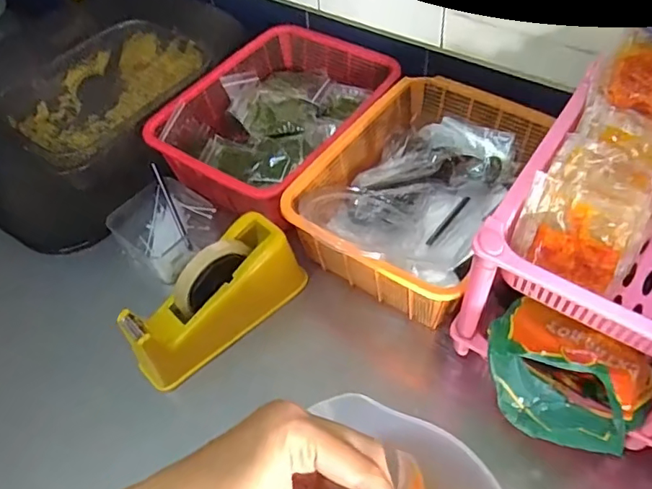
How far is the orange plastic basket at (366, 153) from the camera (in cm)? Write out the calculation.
Opposite edges: (457, 81), (352, 286)
True span ≈ 27.7 cm
Span in pixels = √((457 − 352)² + (286 − 81)²) = 230 px
Focal length ≈ 530 px
Depth = focal length × true span / span in pixels = 530 × 27.7 / 230 = 63.8 cm
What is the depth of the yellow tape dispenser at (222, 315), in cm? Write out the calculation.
Opposite edges: (136, 361), (287, 240)
True span ≈ 20.5 cm
Span in pixels = √((287 − 136)² + (361 − 240)²) = 193 px
Depth = focal length × true span / span in pixels = 530 × 20.5 / 193 = 56.3 cm
